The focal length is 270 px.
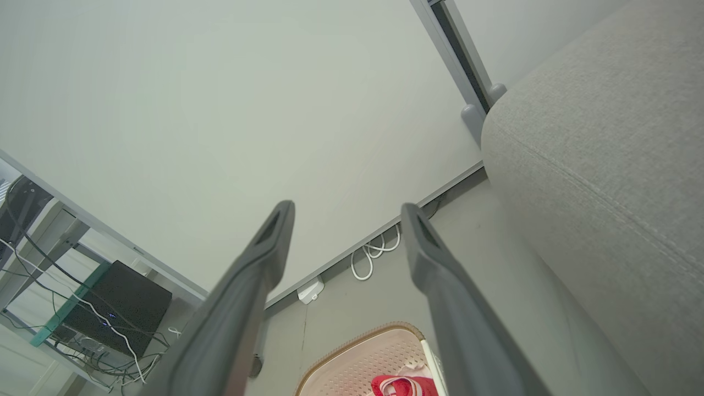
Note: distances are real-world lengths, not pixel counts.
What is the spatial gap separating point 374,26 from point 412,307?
0.64 metres

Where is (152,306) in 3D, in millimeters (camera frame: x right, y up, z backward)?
(-1298, -725, -1712)

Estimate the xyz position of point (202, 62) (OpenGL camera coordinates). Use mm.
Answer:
(-312, 281, -556)

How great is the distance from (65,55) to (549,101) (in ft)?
2.86

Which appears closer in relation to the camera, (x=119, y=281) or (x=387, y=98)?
(x=387, y=98)

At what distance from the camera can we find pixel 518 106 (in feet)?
1.15

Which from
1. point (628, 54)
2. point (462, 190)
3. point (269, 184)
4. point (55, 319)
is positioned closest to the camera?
point (628, 54)

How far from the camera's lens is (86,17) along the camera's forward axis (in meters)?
0.49

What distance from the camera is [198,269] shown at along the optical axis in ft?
2.72

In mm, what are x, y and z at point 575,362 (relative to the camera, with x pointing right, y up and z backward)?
(350, -258, -394)

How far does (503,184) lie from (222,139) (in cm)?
59.7

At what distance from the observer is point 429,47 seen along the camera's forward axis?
1.902 feet

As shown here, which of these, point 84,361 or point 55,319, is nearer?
point 55,319

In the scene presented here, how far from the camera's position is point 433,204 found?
2.794ft

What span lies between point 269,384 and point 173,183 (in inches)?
24.62

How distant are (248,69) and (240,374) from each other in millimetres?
627

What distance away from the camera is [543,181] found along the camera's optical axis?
281 millimetres

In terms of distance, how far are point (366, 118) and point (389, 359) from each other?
1.716 ft

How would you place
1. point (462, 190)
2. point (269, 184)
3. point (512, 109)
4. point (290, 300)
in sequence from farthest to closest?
point (290, 300) → point (462, 190) → point (269, 184) → point (512, 109)

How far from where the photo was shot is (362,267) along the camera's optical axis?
856 mm

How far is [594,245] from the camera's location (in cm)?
22.2

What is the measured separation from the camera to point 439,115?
657mm

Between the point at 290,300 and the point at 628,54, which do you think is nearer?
the point at 628,54
